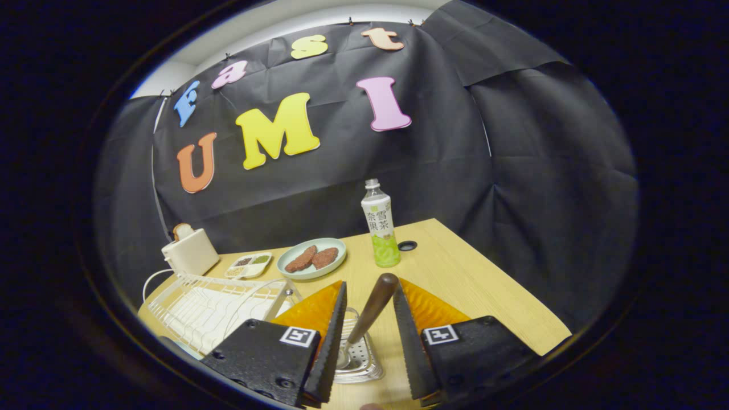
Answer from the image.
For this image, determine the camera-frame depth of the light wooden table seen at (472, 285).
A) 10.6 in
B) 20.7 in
A
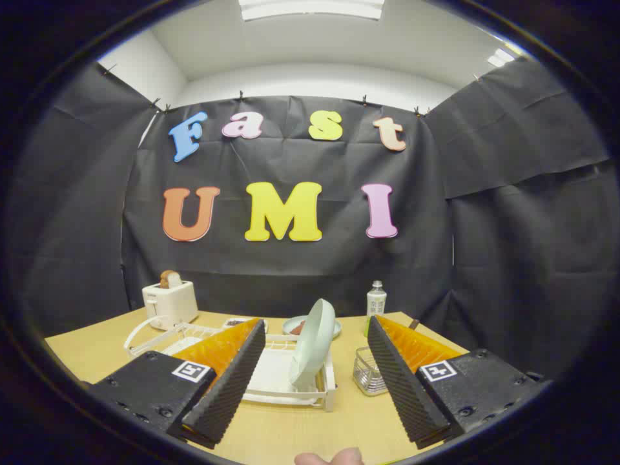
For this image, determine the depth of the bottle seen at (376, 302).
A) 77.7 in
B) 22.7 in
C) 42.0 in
B
